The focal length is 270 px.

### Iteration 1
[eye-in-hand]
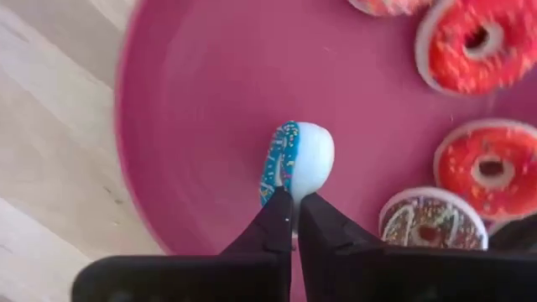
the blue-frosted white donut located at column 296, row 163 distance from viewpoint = 4.0 in
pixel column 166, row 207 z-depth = 4.8 in
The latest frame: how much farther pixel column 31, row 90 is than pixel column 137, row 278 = 3.0 in

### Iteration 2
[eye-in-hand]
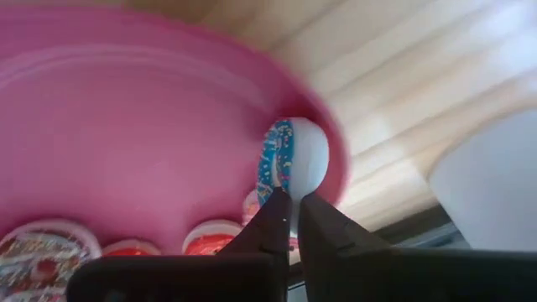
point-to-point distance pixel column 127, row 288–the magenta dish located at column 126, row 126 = 3.6 in

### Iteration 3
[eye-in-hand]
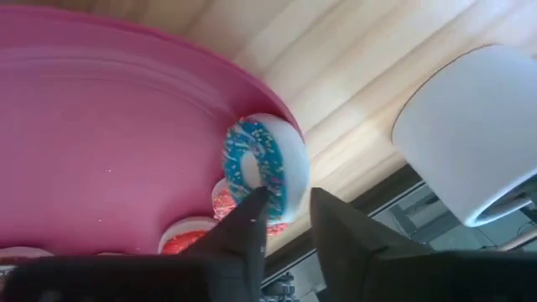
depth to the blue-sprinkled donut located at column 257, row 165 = 4.3 in
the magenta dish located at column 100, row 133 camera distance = 4.3 in
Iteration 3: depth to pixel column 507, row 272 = 1.4 in
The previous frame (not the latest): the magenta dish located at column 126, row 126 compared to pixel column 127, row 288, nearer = Pixel column 127, row 288

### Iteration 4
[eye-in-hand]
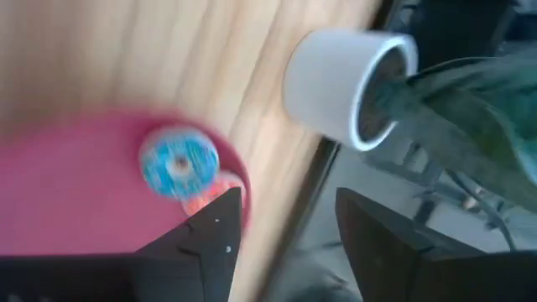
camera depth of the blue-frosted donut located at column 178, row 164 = 6.7 in
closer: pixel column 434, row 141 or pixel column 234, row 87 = Pixel column 434, row 141
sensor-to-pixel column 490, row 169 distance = 5.9 in
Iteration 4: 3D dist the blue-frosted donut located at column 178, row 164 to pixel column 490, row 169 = 7.1 in
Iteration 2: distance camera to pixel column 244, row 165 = 5.7 in
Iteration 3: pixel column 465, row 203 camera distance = 6.1 in
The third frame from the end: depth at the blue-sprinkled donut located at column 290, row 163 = 4.0 in
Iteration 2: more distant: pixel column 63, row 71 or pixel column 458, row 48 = Pixel column 458, row 48
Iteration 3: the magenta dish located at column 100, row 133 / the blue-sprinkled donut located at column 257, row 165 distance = 2.5 in
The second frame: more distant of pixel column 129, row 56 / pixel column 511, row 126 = Pixel column 511, row 126
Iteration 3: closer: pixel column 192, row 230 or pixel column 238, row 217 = Pixel column 238, row 217
